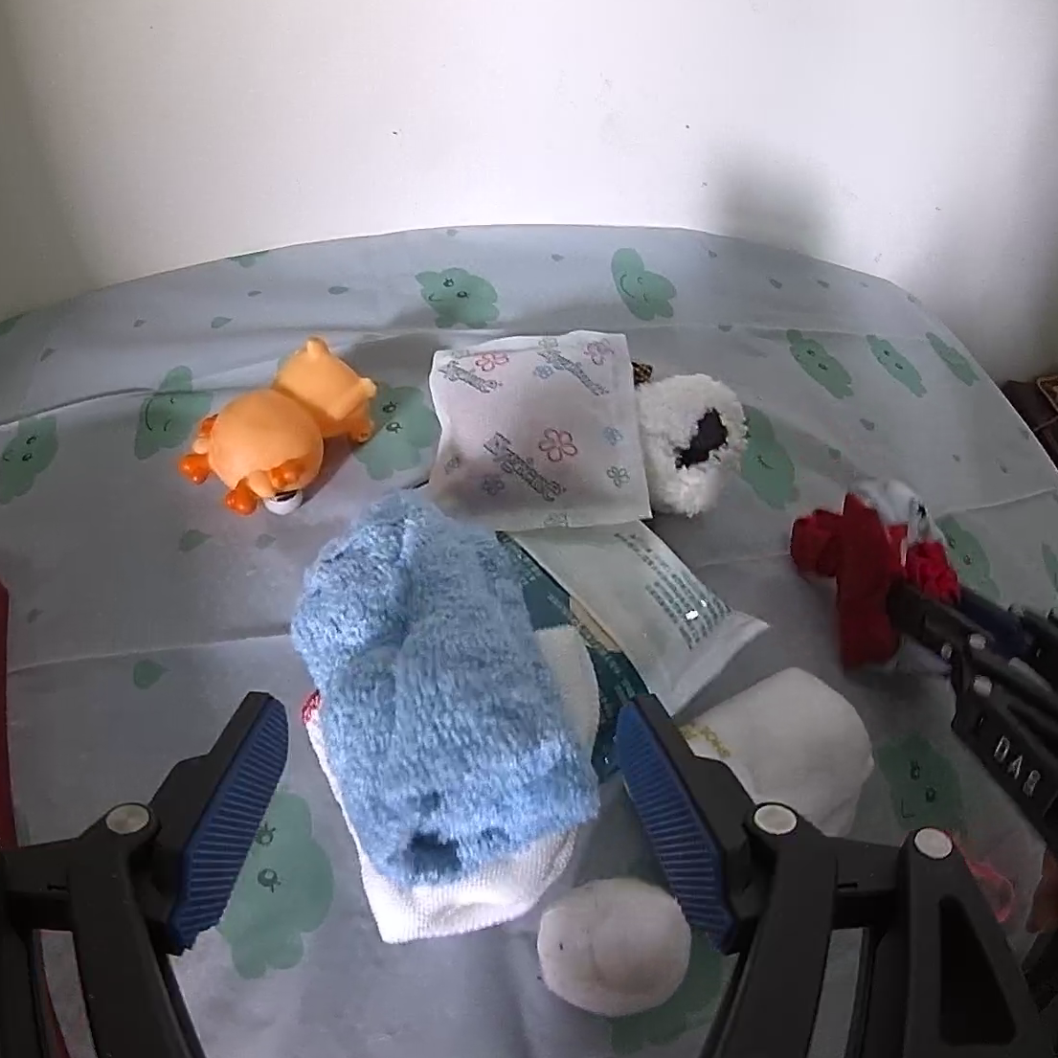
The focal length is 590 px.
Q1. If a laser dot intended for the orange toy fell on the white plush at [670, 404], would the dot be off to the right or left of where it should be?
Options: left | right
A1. right

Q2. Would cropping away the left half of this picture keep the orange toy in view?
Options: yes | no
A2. no

